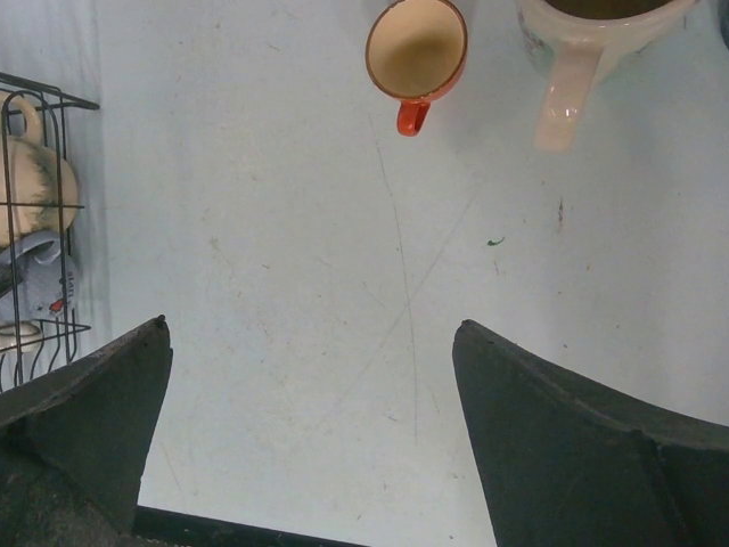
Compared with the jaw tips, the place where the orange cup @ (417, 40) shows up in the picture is higher.
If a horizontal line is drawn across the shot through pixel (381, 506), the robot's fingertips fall above it.
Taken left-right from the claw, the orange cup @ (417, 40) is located 7.3 centimetres to the right.
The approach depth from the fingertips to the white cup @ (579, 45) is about 13.5 centimetres.
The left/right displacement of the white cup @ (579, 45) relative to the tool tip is 11.9 centimetres to the right.
